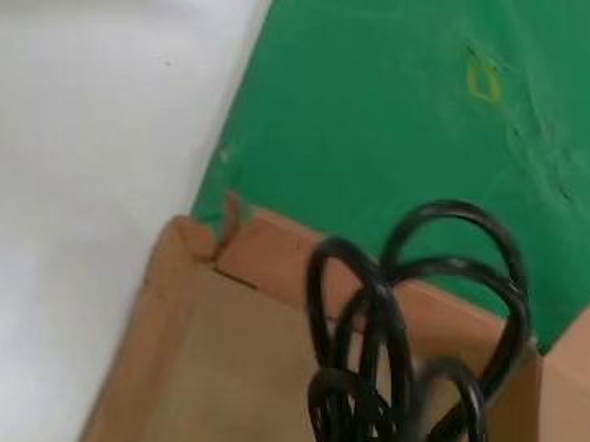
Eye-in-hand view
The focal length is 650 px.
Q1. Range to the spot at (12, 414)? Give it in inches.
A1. 11

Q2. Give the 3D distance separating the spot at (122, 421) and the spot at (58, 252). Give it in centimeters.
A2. 9

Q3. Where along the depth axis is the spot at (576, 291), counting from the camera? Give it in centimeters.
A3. 44

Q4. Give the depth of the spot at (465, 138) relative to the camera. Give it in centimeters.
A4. 46

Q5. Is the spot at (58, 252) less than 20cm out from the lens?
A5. No.

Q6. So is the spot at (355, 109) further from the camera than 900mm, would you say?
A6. No.

